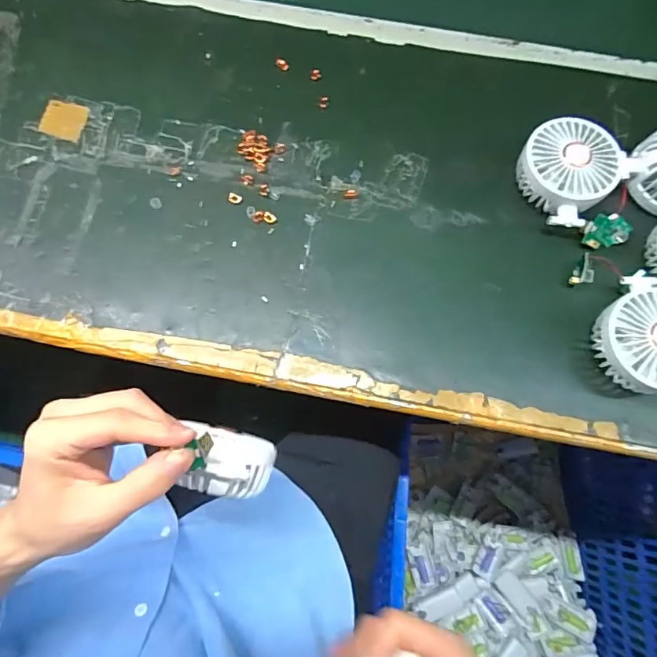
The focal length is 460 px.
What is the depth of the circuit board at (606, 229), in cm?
45.7
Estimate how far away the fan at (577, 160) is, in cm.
46.1
